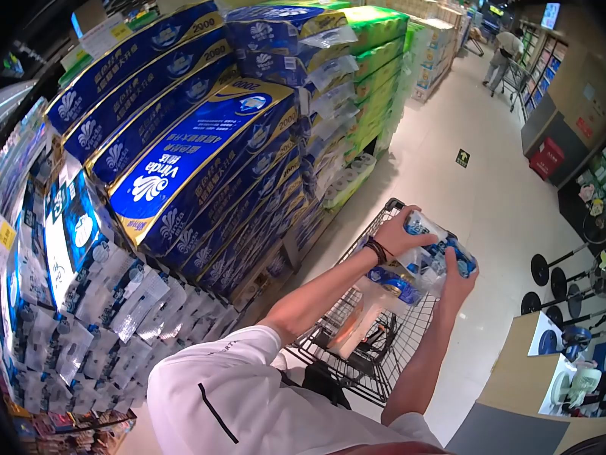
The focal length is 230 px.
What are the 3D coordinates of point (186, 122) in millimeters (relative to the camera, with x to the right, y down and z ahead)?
(-320, -289, 537)

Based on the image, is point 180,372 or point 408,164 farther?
point 408,164

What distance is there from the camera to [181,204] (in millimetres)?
447

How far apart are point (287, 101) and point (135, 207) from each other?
1.506 ft

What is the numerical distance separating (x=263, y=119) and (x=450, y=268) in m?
0.536

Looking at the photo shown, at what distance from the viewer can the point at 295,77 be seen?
54.5 centimetres

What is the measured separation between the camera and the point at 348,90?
2.247 feet

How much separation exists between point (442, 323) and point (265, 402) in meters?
0.345

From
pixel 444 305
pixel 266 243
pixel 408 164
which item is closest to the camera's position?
pixel 444 305

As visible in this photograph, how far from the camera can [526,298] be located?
1.241 metres

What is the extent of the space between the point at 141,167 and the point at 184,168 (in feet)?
0.516

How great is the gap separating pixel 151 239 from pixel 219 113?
356 millimetres

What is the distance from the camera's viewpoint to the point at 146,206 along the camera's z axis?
42.4 cm

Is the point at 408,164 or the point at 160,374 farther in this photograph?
the point at 408,164

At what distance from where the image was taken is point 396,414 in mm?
324

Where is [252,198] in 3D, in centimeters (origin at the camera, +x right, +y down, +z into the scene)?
(-15.5, -8.9, 70.4)

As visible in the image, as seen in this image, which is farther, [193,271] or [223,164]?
[193,271]

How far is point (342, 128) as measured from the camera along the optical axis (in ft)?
2.781

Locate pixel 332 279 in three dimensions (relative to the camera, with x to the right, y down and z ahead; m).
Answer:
(0.054, 0.097, 0.425)

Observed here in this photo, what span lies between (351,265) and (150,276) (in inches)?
16.77

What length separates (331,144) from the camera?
87.5 centimetres

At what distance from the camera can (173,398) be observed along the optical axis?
150 mm

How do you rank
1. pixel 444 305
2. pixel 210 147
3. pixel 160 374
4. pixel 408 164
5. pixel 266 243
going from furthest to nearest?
pixel 408 164, pixel 266 243, pixel 210 147, pixel 444 305, pixel 160 374
